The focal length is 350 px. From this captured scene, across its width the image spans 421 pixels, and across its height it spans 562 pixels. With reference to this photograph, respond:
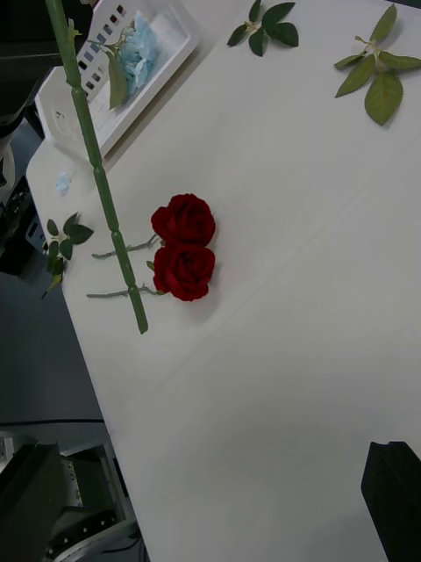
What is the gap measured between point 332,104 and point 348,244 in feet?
0.694

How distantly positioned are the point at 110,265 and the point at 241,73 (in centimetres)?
42.0

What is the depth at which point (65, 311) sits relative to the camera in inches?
81.62

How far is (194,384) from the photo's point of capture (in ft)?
1.569

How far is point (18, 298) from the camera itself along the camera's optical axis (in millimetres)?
2473

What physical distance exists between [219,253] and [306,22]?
395mm

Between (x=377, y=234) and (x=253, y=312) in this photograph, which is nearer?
(x=377, y=234)

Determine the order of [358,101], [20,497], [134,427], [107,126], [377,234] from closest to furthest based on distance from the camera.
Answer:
[20,497] < [377,234] < [358,101] < [134,427] < [107,126]

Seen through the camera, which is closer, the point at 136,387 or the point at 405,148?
the point at 405,148

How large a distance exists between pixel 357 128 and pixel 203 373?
0.380 meters

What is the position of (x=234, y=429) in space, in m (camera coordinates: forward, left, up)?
(0.425, -0.035, -0.182)

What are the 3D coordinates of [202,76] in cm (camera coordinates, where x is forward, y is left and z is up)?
(65.9, 0.8, 39.6)

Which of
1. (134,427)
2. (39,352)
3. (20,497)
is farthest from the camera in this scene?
(39,352)

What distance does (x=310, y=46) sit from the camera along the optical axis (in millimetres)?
521

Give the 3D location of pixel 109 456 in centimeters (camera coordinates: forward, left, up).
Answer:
(76.5, 21.7, -38.9)

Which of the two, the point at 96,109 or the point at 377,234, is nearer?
the point at 377,234

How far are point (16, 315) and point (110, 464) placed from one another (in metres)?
2.014

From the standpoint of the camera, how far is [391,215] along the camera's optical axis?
385 millimetres

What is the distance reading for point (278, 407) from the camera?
40.1 centimetres

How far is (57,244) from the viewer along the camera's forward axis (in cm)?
79.2

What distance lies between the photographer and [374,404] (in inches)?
13.60

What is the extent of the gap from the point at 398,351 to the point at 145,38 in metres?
0.728

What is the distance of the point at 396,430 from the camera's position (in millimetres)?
329
